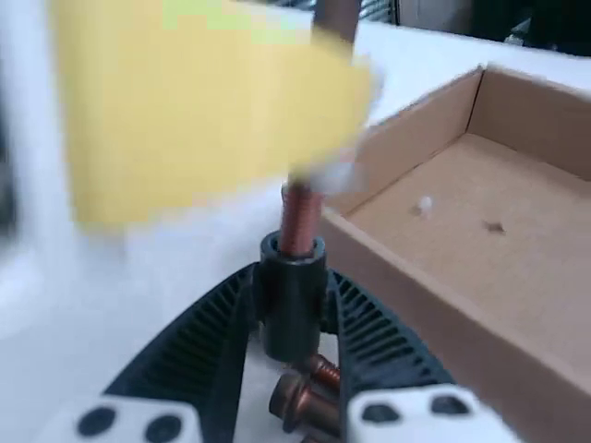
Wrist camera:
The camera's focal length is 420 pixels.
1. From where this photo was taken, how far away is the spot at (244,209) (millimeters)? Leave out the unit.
241
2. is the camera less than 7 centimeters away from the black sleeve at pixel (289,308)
no
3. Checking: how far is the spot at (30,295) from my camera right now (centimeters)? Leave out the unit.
21.5
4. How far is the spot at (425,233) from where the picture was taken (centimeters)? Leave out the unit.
20.6
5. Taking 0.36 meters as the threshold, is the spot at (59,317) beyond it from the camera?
no
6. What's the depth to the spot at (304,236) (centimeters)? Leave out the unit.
11.2
